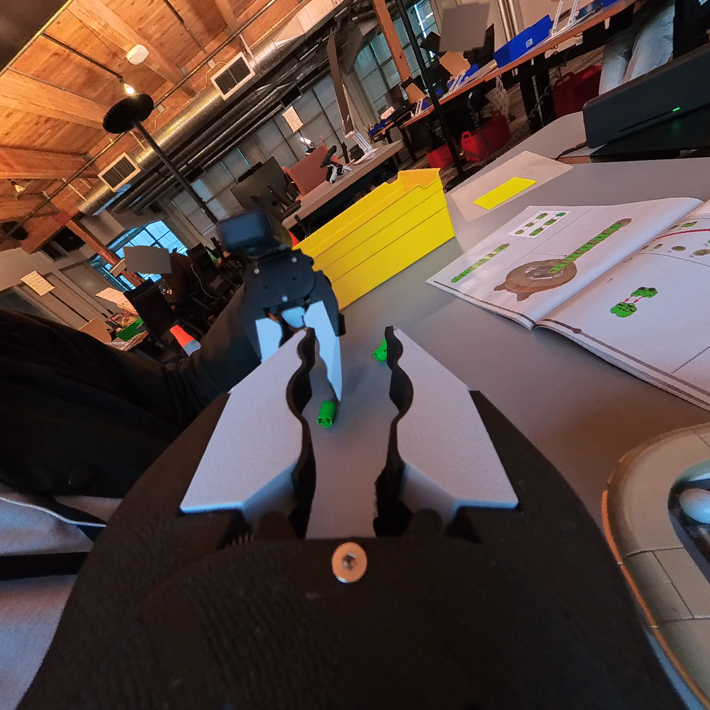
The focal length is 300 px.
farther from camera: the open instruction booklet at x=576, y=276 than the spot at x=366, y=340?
Nope
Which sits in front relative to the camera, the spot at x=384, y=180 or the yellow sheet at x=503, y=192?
The yellow sheet at x=503, y=192
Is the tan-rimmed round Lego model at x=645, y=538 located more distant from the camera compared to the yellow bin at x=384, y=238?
Nope
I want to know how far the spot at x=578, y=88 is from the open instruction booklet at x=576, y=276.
135.8 inches
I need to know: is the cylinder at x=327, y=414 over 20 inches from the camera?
Nope
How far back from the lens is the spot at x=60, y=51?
127.4 inches
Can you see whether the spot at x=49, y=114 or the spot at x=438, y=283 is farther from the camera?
The spot at x=49, y=114
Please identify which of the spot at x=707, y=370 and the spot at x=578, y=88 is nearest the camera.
The spot at x=707, y=370
